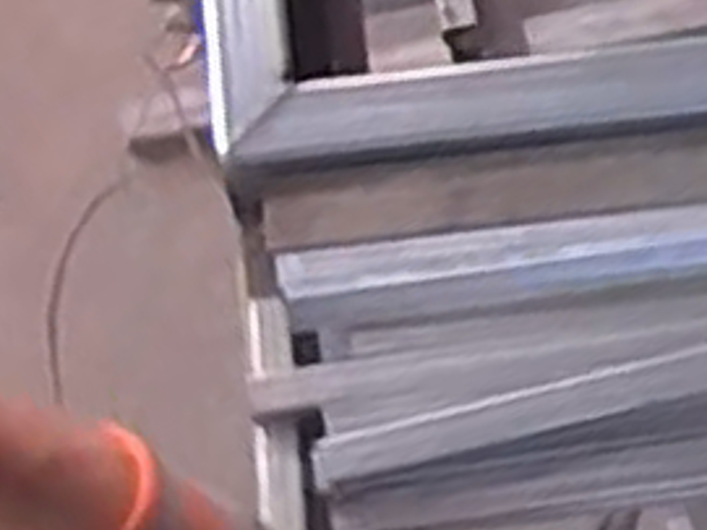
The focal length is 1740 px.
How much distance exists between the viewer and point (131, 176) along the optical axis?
1857mm

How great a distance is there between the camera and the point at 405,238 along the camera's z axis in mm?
866

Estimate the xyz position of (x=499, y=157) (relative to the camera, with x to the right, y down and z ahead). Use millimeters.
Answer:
(73, -53, 866)

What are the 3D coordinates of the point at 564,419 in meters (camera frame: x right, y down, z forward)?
(0.097, 0.070, 0.811)

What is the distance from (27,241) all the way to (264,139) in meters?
1.042

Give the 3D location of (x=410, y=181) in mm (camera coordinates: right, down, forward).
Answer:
(29, -42, 870)

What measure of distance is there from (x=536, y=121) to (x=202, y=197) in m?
1.012

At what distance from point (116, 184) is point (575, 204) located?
1061 millimetres

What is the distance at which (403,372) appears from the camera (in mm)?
843

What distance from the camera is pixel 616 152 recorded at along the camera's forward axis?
2.840 feet

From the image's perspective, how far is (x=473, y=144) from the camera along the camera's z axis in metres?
0.868

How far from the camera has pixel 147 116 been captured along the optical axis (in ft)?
6.073

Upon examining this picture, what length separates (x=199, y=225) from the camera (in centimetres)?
183.1

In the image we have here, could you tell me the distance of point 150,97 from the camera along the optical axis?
1.837 m

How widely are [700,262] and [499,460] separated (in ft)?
0.454

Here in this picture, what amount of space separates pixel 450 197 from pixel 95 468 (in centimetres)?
29.9

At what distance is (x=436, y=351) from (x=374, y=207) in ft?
0.263

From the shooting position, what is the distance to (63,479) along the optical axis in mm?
618
